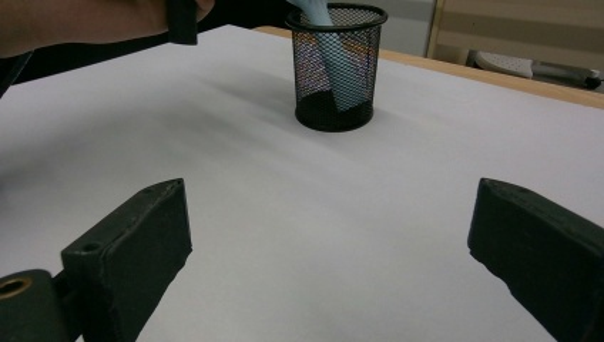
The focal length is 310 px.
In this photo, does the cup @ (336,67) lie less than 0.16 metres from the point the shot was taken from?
no
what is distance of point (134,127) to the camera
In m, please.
0.331 metres from the camera.
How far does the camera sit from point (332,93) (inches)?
Point (332,93) sits about 11.2 inches away.
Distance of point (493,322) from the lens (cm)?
About 15.7 centimetres.
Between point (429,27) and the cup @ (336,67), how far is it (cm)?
~131.6 centimetres
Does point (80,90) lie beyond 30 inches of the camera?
no
